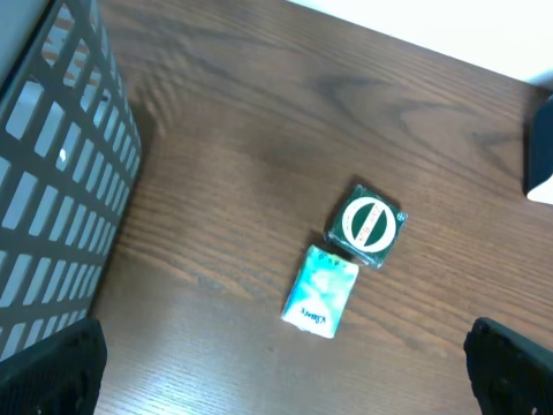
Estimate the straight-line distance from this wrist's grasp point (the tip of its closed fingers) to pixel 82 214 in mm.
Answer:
213

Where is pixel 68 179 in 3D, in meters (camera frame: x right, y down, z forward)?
(-0.123, -0.017, 0.222)

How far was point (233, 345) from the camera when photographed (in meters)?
0.364

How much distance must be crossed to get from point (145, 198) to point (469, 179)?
361 millimetres

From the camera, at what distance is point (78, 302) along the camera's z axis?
310 mm

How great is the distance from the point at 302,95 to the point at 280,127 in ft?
0.160

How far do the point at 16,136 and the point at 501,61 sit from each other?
501 millimetres

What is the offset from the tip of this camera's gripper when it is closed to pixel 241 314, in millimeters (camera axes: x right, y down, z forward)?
(-35, 72, 276)

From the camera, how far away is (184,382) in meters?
0.352

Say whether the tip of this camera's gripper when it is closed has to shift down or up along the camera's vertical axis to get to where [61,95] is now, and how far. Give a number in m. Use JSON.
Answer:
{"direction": "up", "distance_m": 0.089}

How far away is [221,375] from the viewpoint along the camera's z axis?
1.170 ft

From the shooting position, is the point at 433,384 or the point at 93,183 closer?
the point at 93,183

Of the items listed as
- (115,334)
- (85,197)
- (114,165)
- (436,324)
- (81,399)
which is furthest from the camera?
(436,324)

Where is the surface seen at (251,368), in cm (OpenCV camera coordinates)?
(-2.4, 15.5, 36.0)

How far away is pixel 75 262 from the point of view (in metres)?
0.274

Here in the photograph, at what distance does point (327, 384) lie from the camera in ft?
1.191

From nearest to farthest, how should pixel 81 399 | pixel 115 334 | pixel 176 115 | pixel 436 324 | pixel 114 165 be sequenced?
pixel 81 399, pixel 114 165, pixel 115 334, pixel 436 324, pixel 176 115

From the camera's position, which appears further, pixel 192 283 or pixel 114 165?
pixel 192 283

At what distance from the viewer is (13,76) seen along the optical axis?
13.0cm

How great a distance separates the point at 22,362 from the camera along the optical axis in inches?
2.88

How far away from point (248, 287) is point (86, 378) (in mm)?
289

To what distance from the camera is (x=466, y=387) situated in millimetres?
373

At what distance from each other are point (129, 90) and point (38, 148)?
0.259 metres

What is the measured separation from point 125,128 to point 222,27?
0.699ft

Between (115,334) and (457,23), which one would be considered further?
(457,23)

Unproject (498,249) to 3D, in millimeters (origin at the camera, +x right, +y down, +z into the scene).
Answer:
(247, 47, 411)

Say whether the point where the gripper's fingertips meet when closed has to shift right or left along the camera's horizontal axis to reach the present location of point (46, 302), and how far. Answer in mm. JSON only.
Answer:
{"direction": "left", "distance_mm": 148}
